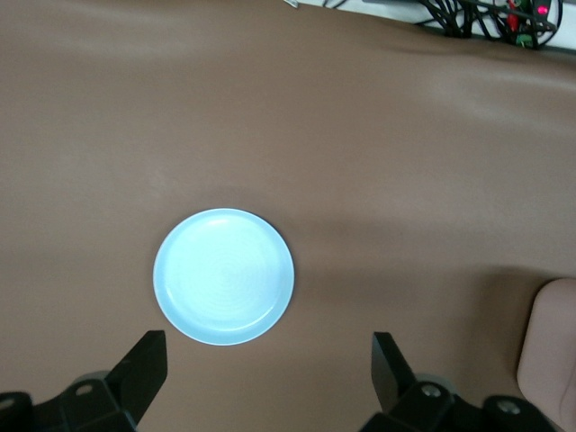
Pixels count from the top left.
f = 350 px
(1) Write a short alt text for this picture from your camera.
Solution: A robot's black gripper fingers face a brown surface with a round light blue plate, a pale pink object at the right edge and dark cables at the top.
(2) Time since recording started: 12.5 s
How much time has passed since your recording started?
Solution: 12.5 seconds have passed since the recording started.
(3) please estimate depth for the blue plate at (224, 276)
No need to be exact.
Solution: Close to 48 centimeters.
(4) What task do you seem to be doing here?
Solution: Possibly reaching for a plate
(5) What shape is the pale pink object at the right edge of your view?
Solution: The part you can see has a rounded corner and fairly straight sides.
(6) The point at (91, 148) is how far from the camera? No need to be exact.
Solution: Close to 46 centimeters.
